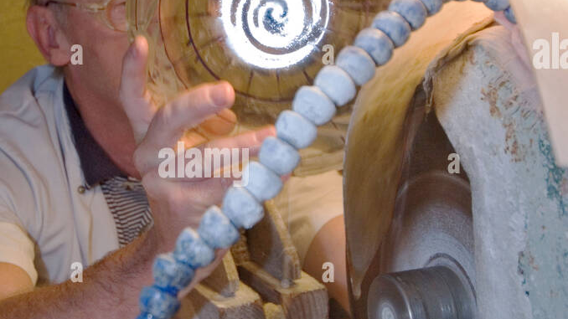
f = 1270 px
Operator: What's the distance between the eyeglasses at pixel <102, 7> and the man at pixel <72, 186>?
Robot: 21 cm
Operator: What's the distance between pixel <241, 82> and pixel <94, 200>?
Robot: 58 cm
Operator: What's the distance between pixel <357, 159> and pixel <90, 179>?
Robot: 68 cm
